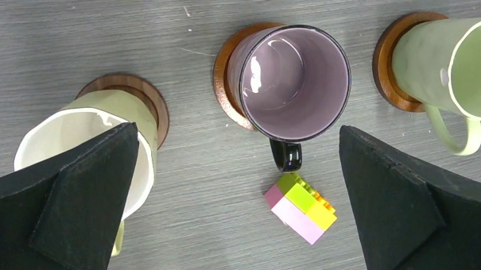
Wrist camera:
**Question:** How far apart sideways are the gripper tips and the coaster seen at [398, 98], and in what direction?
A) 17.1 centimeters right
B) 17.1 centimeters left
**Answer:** A) 17.1 centimeters right

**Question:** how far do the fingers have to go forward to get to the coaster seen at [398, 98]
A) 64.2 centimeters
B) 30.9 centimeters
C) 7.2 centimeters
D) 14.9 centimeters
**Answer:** D) 14.9 centimeters

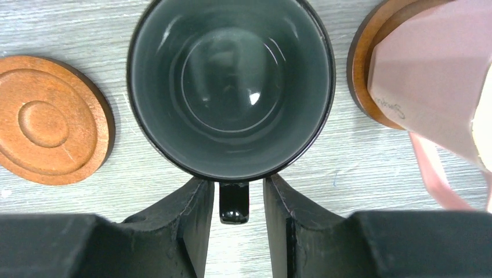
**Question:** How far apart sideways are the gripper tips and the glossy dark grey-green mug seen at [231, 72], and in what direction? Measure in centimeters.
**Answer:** 0.3 centimeters left.

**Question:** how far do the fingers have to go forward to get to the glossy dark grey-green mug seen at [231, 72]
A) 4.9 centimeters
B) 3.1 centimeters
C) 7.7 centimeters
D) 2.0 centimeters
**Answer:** B) 3.1 centimeters

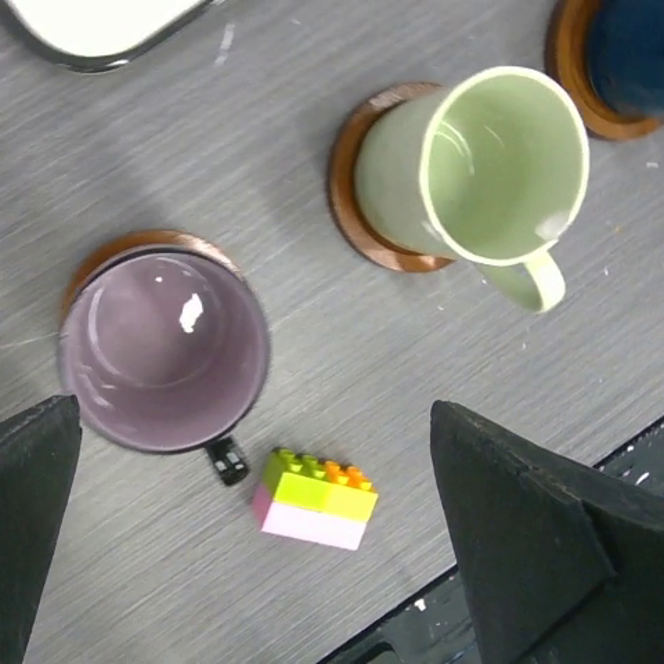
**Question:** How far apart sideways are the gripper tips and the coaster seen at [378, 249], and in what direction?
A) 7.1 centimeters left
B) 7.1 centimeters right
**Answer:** B) 7.1 centimeters right

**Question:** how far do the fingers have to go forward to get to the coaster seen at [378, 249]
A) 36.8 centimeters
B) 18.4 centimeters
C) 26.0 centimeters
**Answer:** B) 18.4 centimeters

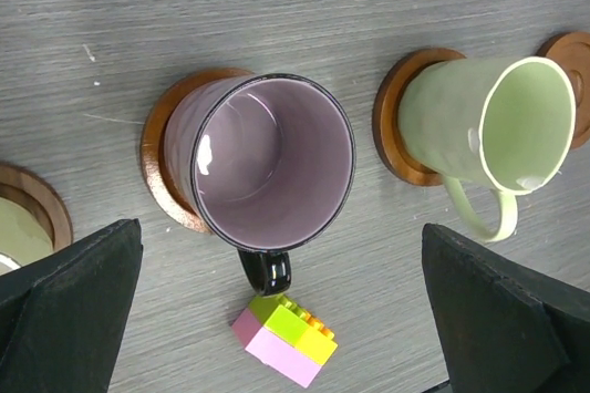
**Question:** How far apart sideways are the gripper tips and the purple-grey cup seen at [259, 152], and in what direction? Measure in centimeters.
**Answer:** 1.6 centimeters left.

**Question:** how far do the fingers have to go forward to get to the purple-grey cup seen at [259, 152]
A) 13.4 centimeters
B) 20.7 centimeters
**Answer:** A) 13.4 centimeters

